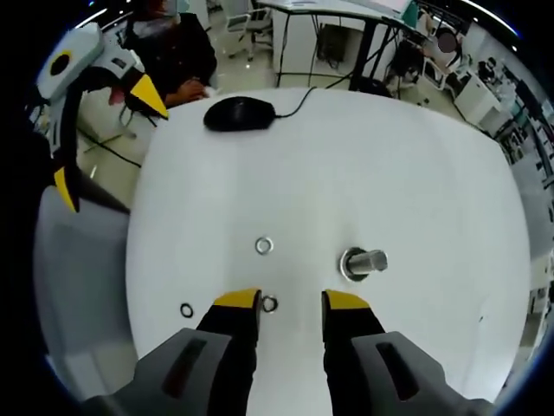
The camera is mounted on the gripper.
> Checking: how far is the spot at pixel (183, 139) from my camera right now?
24.1 cm
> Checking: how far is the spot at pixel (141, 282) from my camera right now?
17.2 cm
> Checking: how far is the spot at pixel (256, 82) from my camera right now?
134.7 cm
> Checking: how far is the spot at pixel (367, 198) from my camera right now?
20.8 cm
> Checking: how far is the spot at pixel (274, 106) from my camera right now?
25.8 cm
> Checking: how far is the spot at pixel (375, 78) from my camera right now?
129.4 cm
